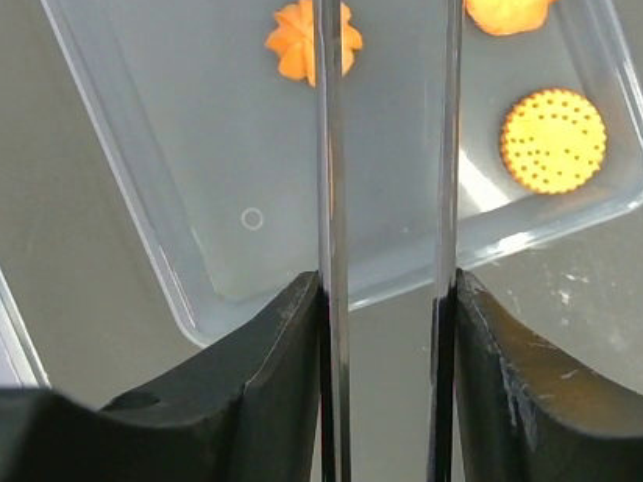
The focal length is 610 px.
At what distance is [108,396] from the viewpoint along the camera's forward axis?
1.135ft

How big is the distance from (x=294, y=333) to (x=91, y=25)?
26.4cm

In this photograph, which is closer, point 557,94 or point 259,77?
point 557,94

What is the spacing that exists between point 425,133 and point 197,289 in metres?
0.140

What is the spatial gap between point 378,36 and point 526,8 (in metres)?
0.070

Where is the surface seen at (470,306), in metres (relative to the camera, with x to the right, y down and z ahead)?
(0.029, 0.013, 0.116)

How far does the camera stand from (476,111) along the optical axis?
28.3cm

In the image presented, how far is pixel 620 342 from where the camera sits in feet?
0.951

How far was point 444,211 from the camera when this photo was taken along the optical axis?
291mm

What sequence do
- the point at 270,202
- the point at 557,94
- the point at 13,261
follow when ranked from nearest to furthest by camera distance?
1. the point at 557,94
2. the point at 270,202
3. the point at 13,261

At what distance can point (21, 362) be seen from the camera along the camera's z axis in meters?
0.354

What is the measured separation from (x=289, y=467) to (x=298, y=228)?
0.218 metres

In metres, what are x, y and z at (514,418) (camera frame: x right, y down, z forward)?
(0.021, 0.019, 0.066)

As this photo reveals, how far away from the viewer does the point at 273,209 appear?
0.310 m

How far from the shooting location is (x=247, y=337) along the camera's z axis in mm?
104

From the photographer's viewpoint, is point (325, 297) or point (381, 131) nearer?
point (325, 297)

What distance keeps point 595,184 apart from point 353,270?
12.4 centimetres

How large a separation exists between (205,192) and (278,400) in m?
0.238

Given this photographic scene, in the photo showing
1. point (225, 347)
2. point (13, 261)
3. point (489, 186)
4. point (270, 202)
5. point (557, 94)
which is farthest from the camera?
point (13, 261)

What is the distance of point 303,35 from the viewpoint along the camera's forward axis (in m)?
0.278

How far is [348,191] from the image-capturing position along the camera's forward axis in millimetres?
301

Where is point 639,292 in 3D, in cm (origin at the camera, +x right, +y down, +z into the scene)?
(15.5, 2.5, 28.4)

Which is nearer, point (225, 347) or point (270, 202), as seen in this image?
point (225, 347)
